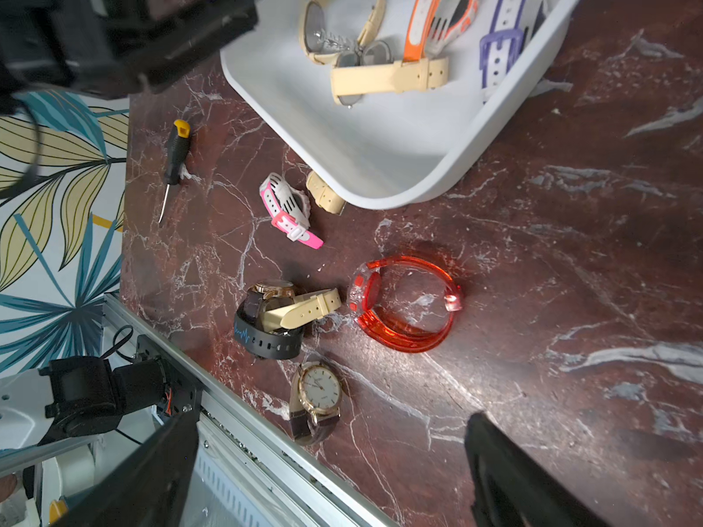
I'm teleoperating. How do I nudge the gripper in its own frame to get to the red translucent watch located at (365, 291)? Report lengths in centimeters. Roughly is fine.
Move the gripper 3 cm right, 3 cm down and 12 cm forward.
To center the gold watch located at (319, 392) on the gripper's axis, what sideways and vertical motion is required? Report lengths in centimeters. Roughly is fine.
The in-plane displacement from the gripper axis to the gold watch located at (319, 392) amounts to 1 cm left and 12 cm down.
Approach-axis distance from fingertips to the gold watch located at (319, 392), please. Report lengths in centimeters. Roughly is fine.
11 cm.
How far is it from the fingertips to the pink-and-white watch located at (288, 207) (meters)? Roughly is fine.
0.19 m, roughly.
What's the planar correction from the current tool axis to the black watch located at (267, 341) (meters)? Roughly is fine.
Aligning the claw with the black watch located at (267, 341) in the gripper frame takes 0.05 m left and 0.08 m down.
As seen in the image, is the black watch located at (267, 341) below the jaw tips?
No.
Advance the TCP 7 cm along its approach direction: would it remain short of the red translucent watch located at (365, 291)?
yes
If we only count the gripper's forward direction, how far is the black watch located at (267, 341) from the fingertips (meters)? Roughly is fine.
0.13 m along the approach axis.
